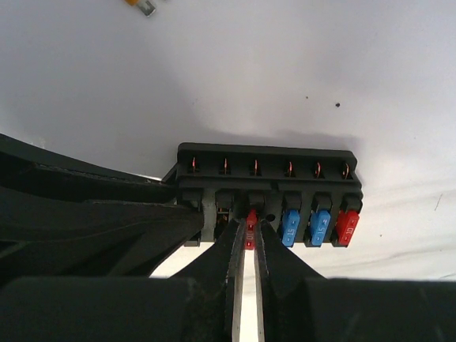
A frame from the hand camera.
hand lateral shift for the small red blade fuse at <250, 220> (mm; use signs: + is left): -4
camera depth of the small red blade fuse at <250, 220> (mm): 144
